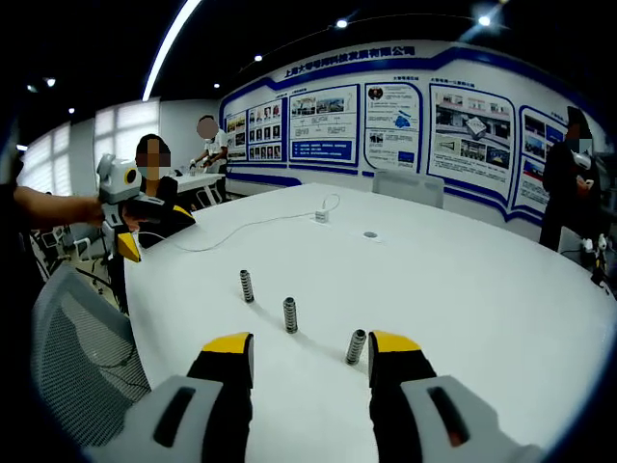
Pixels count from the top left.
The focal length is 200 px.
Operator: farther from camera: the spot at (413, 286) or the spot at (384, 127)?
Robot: The spot at (384, 127).
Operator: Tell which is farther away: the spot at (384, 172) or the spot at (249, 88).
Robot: The spot at (249, 88).
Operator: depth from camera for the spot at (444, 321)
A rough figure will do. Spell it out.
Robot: Two hundred fifty-six millimetres.
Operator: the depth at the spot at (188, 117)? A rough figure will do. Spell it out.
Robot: Three thousand two hundred ninety-six millimetres.
